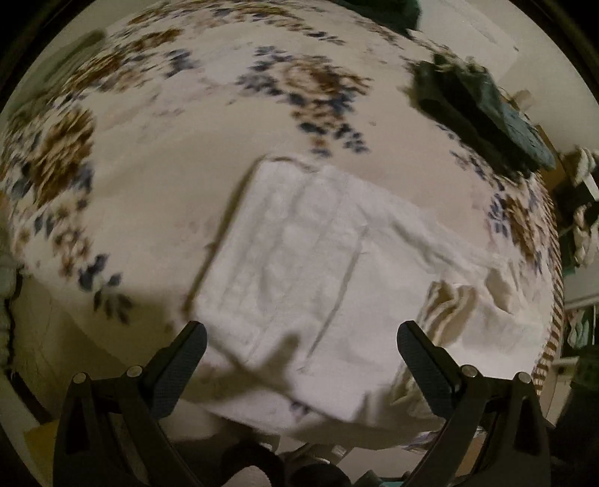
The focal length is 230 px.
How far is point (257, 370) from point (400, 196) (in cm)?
22.4

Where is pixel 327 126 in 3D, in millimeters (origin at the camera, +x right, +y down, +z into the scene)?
(30, -152, 236)

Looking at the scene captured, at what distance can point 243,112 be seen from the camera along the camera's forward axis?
0.710 feet

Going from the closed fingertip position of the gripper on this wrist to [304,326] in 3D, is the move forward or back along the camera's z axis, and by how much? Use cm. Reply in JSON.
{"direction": "forward", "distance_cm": 5.3}

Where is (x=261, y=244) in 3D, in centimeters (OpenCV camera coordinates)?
(-3.4, -1.0, 18.7)

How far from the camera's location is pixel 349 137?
0.238 meters

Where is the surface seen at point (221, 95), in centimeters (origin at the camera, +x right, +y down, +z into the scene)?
(-9.9, -19.7, 21.7)

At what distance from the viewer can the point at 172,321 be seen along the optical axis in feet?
0.518

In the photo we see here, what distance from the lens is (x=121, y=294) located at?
5.93 inches

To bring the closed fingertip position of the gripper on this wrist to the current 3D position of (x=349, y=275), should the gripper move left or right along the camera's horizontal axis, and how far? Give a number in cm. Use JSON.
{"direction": "right", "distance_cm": 4.3}

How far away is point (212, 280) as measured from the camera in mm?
170

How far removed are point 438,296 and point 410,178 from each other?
0.465 ft

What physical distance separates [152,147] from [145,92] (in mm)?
123

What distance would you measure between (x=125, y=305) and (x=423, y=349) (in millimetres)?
213

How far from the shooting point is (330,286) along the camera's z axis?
0.198 meters

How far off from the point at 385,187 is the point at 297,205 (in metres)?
0.105

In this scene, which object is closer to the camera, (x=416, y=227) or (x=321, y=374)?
(x=321, y=374)

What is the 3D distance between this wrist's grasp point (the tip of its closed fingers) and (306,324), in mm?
58

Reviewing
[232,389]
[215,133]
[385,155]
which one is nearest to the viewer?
[232,389]

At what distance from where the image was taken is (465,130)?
300 mm

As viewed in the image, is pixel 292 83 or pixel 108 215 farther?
pixel 292 83

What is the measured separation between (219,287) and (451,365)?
0.528 ft

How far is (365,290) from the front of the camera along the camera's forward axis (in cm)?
20.7

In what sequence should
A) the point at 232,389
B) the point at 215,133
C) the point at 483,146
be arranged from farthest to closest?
the point at 483,146
the point at 215,133
the point at 232,389

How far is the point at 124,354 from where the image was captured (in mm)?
139

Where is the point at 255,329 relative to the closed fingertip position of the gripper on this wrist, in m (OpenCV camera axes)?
(-0.036, 0.022, 0.040)
